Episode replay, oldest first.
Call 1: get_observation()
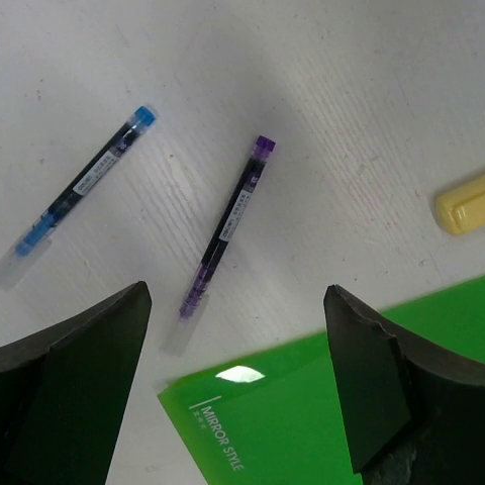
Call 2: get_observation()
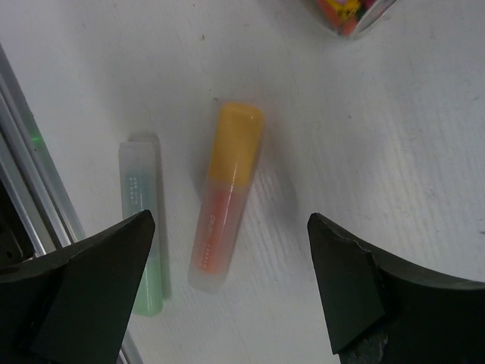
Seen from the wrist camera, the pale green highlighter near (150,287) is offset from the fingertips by 5 cm left.
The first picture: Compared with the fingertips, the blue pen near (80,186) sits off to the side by 9 cm left.
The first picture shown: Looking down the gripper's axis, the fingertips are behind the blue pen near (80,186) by 8 cm.
